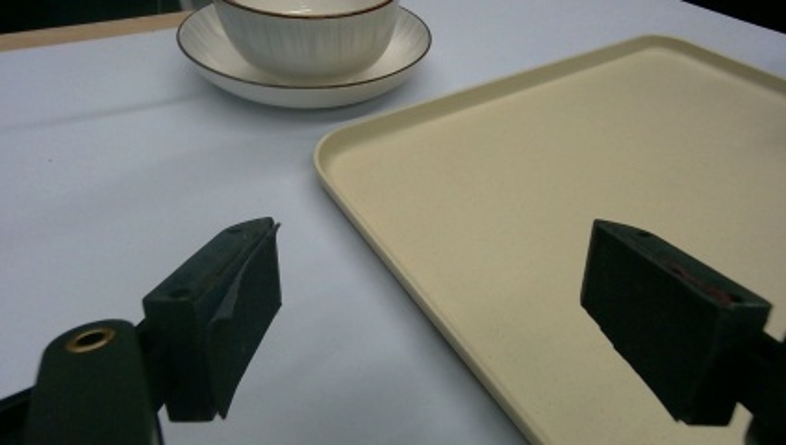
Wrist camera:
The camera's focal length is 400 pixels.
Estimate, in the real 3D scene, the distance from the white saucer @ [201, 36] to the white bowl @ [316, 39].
13.0 centimetres
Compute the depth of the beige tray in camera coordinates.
22.5 centimetres
